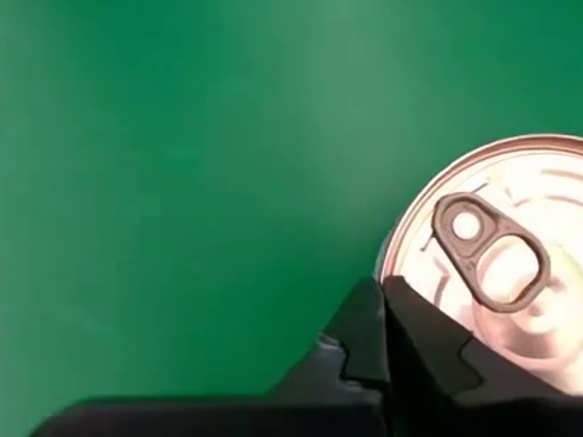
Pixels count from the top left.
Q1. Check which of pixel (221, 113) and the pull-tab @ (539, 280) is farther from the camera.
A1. My answer is pixel (221, 113).

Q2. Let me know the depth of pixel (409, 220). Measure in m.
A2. It's about 0.124 m away.

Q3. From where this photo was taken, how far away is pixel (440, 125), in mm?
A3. Its depth is about 148 mm.

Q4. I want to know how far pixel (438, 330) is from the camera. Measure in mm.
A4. Around 73 mm.

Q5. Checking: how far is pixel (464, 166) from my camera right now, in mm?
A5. Pixel (464, 166) sits about 125 mm away.

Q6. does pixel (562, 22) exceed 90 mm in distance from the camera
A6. Yes.

